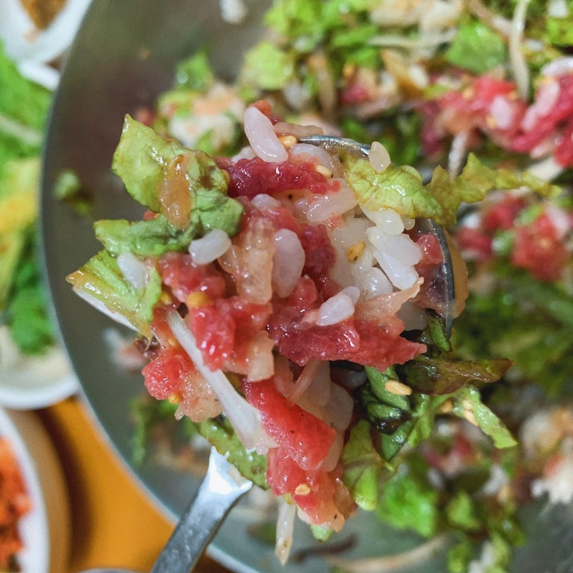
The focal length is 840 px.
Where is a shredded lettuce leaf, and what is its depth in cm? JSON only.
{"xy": [118, 291], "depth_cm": 13.0}
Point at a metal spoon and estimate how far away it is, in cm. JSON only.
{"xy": [422, 224], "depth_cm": 13.9}
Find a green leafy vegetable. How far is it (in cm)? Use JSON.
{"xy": [176, 170], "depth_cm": 12.9}
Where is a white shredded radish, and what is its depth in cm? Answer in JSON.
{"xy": [224, 392], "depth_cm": 13.0}
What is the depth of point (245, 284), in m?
0.122
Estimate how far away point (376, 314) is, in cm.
12.7
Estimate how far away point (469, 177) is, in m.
0.148
